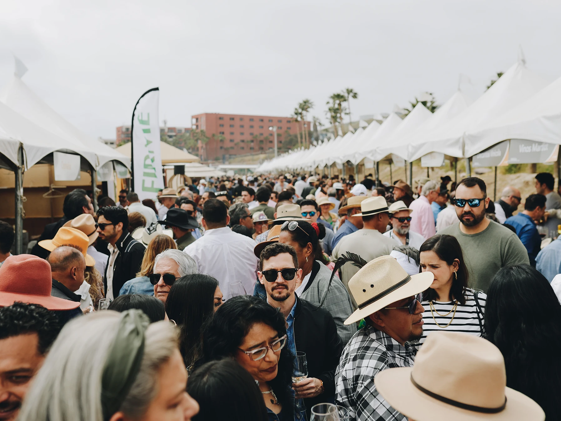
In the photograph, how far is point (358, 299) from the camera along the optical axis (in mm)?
2410

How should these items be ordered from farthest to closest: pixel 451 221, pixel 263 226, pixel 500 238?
1. pixel 263 226
2. pixel 451 221
3. pixel 500 238

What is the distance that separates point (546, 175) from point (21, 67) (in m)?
12.2

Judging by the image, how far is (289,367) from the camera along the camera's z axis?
227 cm

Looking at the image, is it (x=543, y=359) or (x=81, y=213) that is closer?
(x=543, y=359)

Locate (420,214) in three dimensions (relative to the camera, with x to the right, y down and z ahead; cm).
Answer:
(226, 7, 699)

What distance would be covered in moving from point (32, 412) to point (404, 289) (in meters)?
1.83

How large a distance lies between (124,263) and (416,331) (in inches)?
135

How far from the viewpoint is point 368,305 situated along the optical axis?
234 cm

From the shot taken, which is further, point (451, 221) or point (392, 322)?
point (451, 221)

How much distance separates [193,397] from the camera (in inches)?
62.3

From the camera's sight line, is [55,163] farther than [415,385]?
Yes

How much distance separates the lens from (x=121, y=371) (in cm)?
101

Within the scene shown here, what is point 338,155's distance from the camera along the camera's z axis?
2143 cm

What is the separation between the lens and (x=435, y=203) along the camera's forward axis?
26.8 feet

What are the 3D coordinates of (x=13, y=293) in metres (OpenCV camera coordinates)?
(-1.53, 0.47, 2.45)

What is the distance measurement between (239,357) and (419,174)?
3638cm

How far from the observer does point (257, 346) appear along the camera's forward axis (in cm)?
211

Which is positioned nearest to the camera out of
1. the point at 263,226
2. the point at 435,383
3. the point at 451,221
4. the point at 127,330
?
the point at 127,330

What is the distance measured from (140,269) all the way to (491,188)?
24.4 m

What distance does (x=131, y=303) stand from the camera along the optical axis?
8.37ft

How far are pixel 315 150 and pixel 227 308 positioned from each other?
34275 mm

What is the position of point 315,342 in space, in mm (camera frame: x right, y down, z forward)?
(224, 850, 2765)
